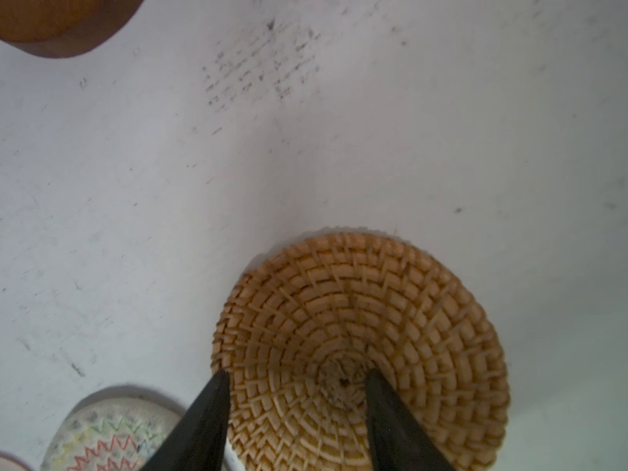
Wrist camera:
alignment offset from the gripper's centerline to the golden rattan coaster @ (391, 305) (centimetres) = 3.4 right; 2.4 up
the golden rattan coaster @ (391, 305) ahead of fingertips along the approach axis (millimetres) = 10
